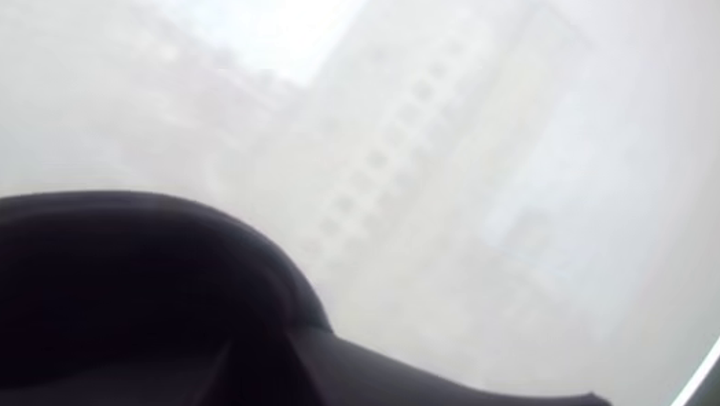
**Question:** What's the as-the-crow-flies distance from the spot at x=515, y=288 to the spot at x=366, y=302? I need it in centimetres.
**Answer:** 17.1 centimetres

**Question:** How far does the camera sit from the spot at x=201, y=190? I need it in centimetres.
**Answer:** 46.1 centimetres

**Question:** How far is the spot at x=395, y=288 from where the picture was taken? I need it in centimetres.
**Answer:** 49.8 centimetres

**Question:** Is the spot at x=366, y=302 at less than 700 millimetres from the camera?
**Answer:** Yes

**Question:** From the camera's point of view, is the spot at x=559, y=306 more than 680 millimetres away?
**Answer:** No

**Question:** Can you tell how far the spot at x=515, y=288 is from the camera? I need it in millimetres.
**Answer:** 509 millimetres

